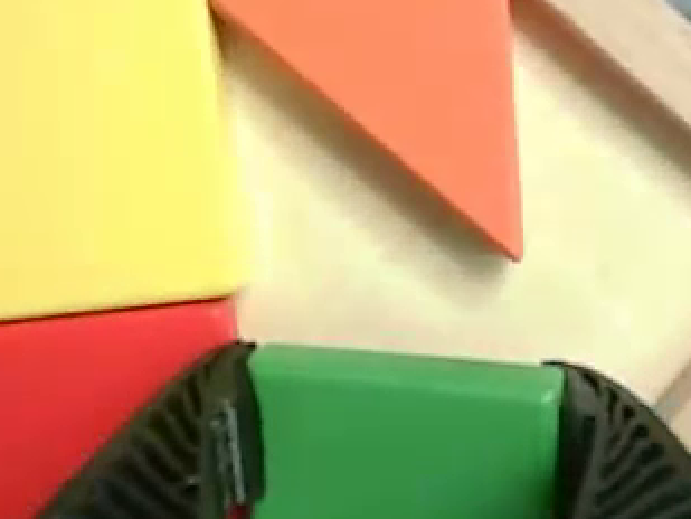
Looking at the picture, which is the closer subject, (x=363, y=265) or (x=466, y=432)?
(x=466, y=432)

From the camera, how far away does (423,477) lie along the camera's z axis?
0.372ft

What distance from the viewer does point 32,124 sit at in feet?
0.399

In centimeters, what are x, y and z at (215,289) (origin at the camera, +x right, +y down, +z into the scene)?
(-1.6, 0.4, 12.5)

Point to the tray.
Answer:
[683, 83]

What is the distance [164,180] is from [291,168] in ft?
0.053

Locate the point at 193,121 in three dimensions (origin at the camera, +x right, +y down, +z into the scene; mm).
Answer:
(-18, -16, 121)

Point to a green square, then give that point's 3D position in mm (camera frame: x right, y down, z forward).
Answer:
(401, 506), at (6, 28, 115)

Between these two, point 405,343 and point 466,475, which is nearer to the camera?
point 466,475

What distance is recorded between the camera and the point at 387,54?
4.69 inches

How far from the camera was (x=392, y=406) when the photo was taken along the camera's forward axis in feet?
0.368

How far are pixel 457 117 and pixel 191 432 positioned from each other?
0.047 metres

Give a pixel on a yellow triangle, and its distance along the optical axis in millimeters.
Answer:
[12, 126], 122 millimeters

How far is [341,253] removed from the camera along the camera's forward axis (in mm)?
131

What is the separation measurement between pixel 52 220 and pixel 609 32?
7.0 cm

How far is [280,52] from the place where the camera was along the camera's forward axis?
0.391 ft

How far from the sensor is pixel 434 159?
0.121 m

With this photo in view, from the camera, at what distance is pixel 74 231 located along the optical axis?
0.124 metres

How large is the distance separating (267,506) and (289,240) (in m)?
0.033

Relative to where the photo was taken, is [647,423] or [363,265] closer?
[647,423]
